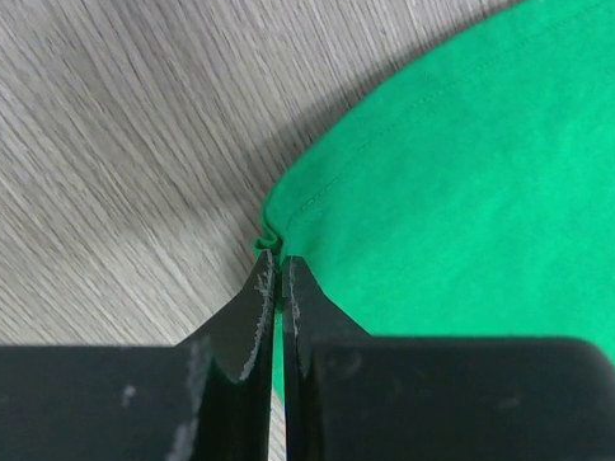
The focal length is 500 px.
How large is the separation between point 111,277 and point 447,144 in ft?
0.414

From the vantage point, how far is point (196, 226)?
0.544ft

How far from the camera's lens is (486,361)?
0.114 ft

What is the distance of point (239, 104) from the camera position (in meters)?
0.156

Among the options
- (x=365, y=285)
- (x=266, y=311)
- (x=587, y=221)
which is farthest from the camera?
(x=587, y=221)

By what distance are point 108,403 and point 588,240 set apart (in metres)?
0.233

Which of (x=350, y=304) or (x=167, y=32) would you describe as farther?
(x=350, y=304)

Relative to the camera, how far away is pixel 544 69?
0.598 feet

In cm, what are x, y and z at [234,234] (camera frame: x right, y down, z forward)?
(-2.5, 0.1, 17.1)

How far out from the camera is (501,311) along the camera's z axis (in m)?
0.219

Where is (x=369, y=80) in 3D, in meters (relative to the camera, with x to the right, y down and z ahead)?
(0.021, -0.051, 0.166)

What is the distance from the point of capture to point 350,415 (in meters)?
0.033

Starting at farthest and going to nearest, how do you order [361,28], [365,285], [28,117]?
[365,285], [361,28], [28,117]

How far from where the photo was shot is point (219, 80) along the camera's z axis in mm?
151

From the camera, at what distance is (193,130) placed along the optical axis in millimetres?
154

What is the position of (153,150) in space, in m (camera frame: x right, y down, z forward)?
(-0.048, -0.025, 0.152)

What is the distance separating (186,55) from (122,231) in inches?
2.33

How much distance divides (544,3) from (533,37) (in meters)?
0.012

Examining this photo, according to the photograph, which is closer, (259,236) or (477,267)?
(259,236)

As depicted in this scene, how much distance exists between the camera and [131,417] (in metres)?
0.031

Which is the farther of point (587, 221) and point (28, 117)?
point (587, 221)

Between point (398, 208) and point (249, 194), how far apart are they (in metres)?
0.056
